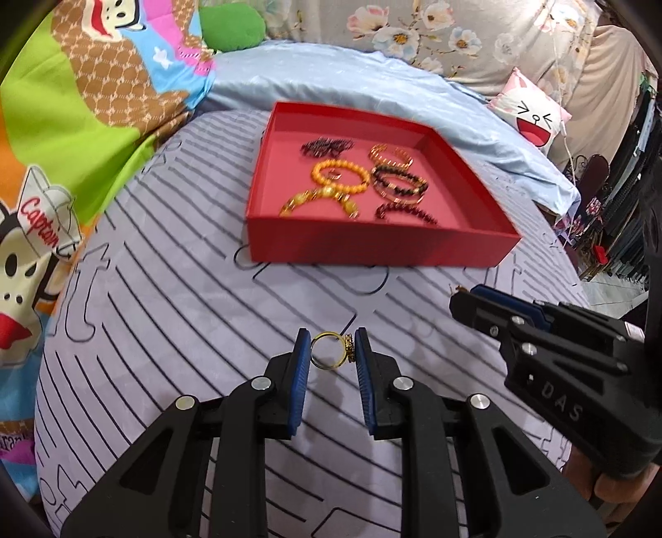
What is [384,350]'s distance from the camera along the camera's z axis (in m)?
0.16

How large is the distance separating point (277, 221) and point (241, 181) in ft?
0.40

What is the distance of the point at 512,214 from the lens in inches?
12.39

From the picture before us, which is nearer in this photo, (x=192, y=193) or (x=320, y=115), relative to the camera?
(x=192, y=193)

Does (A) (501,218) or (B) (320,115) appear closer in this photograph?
(A) (501,218)

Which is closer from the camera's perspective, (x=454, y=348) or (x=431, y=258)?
(x=454, y=348)

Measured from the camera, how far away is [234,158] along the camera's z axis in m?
0.26

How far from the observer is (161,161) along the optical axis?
0.24 m

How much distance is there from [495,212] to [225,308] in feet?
0.87

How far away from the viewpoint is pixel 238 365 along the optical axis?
0.14 metres

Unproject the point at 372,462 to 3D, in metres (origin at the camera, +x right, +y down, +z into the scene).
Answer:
(0.024, 0.115, 0.118)

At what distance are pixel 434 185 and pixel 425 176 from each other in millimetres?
18

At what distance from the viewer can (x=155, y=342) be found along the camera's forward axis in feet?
0.44

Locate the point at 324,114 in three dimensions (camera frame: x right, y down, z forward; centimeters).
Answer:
(-1.0, -21.1, 30.2)

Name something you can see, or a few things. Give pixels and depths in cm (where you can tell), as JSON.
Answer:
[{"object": "bed", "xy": [165, 298], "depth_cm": 15.3}, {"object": "gold ring", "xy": [327, 350]}, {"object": "pale blue quilt", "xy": [372, 83], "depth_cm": 49.9}]

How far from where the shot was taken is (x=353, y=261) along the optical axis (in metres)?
0.19

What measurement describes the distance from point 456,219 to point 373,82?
47.7 cm

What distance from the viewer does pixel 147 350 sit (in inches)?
5.08
